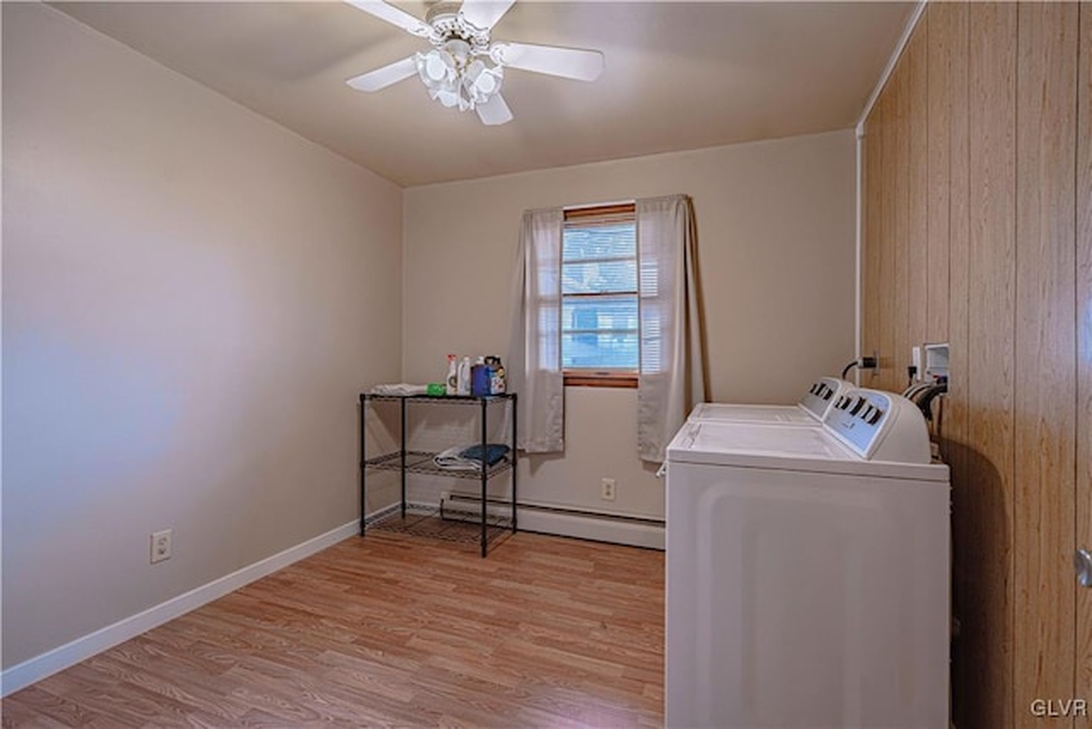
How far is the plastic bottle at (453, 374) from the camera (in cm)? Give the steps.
Endpoints: (453, 354), (451, 394)
Real size ~ 24.6 cm
Size in the image = sqrt((453 - 451)**2 + (394 - 354)**2) = 40 px
Focal length ~ 470 px
Distance from the camera = focal length * real size / size in the image = 470 * 24.6 / 40 = 289.1 cm
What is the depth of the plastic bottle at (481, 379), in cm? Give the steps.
Endpoints: (481, 357), (480, 396)
Real size ~ 23.4 cm
Size in the image = sqrt((481 - 480)**2 + (396 - 357)**2) = 39 px
Distance from the camera = focal length * real size / size in the image = 470 * 23.4 / 39 = 282.0 cm
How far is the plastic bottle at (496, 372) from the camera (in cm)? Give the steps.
Endpoints: (492, 355), (501, 394)
Real size ~ 24.3 cm
Size in the image = sqrt((501 - 492)**2 + (394 - 355)**2) = 40 px
Distance from the camera = focal length * real size / size in the image = 470 * 24.3 / 40 = 285.5 cm
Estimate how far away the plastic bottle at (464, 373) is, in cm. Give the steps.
Endpoints: (465, 356), (463, 395)
Real size ~ 23.4 cm
Size in the image = sqrt((465 - 463)**2 + (395 - 356)**2) = 39 px
Distance from the camera = focal length * real size / size in the image = 470 * 23.4 / 39 = 282.0 cm
